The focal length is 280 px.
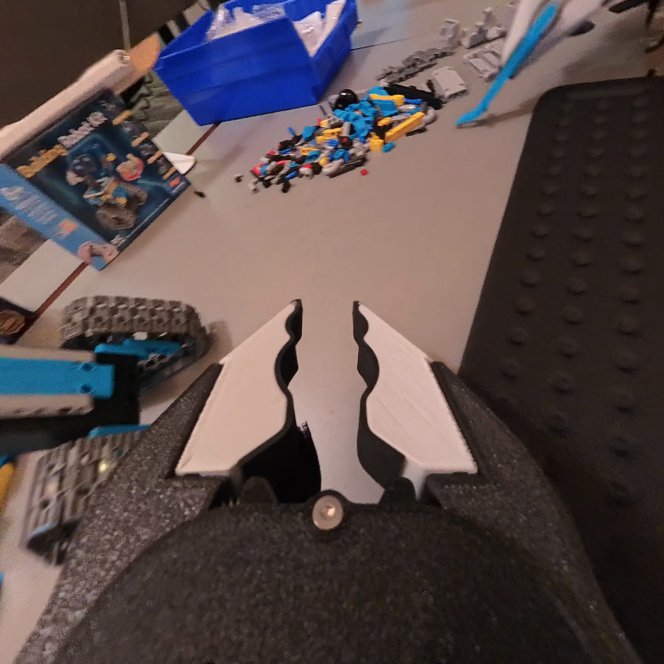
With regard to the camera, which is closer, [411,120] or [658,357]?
[658,357]

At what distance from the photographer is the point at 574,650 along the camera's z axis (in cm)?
3.8

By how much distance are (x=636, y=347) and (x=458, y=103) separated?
0.332 m

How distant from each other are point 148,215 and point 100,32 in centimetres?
19.8

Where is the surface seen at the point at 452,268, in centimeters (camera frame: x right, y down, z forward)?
(9.7, -5.0, 22.2)

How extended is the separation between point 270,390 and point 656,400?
179 mm

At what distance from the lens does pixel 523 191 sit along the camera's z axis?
0.719ft

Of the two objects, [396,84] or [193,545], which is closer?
[193,545]

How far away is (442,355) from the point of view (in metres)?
0.191

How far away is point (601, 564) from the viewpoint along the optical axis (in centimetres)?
11.2

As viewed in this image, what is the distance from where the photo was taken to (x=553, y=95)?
261 mm

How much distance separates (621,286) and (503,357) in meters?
0.080

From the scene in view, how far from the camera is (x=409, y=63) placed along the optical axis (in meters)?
0.395

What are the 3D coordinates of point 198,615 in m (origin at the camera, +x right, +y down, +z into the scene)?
(-0.019, 0.041, 0.040)

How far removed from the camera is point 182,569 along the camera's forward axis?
4.4 cm

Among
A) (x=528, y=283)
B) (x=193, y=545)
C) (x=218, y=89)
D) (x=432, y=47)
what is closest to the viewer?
(x=193, y=545)

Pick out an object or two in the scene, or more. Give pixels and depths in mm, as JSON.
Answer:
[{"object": "bare grey table", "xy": [323, 244], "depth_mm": 279}, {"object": "blue bin", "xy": [258, 61], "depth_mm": 403}, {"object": "printed set box", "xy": [82, 180], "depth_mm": 340}, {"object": "part-built tracked model", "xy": [118, 344], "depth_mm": 210}]

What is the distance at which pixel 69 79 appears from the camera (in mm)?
318
